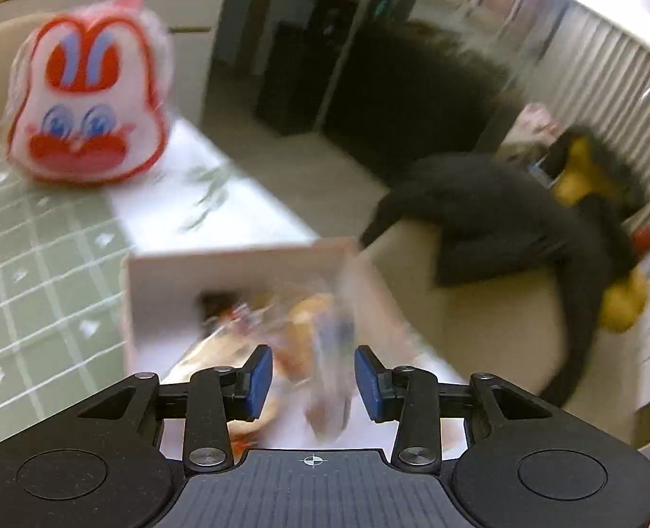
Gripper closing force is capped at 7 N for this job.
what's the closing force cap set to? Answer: The closing force cap is 7 N.
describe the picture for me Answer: A blurry, tilted wrist-camera view of a black two-finger gripper over an open box of wrapped items on a table, with a cartoon-face plush-like item at the left and a black and yellow toy-like object on a beige chair at the right.
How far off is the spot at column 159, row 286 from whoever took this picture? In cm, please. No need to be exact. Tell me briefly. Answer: I'd estimate 25 cm.
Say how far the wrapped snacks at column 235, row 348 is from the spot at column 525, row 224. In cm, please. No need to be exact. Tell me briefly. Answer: I'd say 49 cm.
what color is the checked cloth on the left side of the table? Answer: green with white lines
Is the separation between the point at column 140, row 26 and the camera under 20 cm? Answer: no
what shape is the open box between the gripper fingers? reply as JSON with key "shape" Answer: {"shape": "rectangular"}
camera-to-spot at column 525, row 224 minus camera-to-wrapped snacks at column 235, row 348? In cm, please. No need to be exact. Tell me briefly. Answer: The spot at column 525, row 224 sits 26 cm further back.
